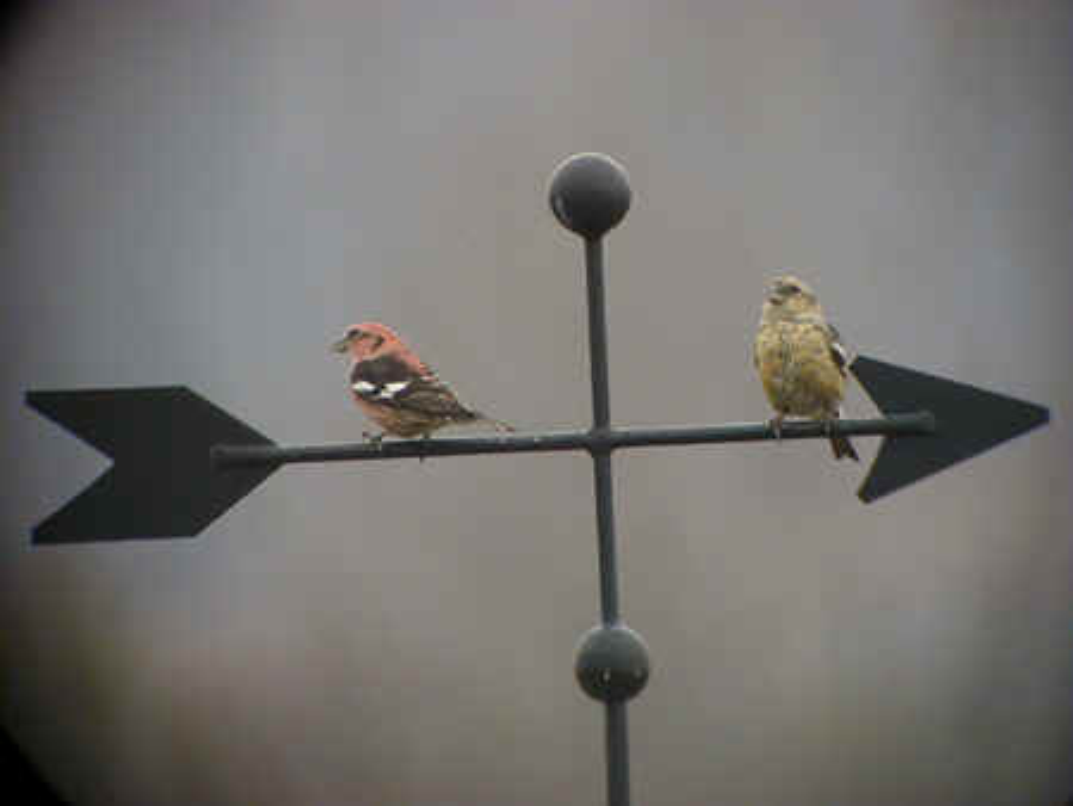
The camera is separated from the black metal rod seen at x=571, y=442 by 96 cm.
The camera sees the point at x=788, y=344 at a depth of 129 cm.
The nearer to the camera, of the point at x=139, y=506 and the perching bird seen at x=802, y=358, is the point at x=139, y=506.
